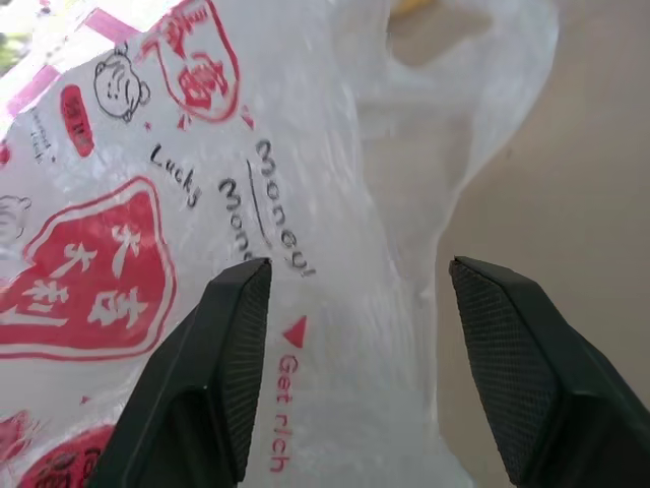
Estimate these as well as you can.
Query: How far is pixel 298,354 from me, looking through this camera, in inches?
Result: 4.7
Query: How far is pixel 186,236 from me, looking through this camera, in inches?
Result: 5.2
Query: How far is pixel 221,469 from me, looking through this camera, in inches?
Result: 2.7
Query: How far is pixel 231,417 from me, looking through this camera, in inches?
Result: 2.7
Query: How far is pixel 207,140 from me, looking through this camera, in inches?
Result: 5.5
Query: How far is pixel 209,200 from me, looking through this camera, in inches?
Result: 5.3
